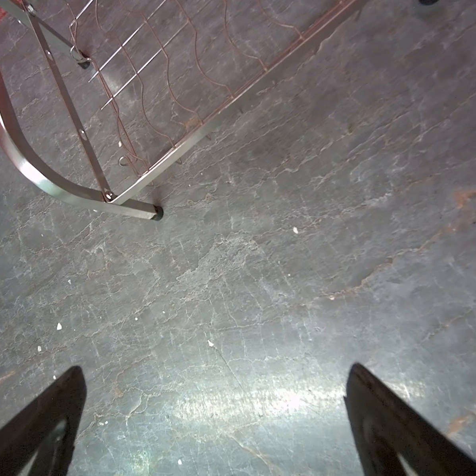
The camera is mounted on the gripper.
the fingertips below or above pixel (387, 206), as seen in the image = below
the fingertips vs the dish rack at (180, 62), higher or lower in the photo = lower
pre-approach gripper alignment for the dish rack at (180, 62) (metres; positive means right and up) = [-0.039, 0.116]
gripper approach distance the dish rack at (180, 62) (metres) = 0.296
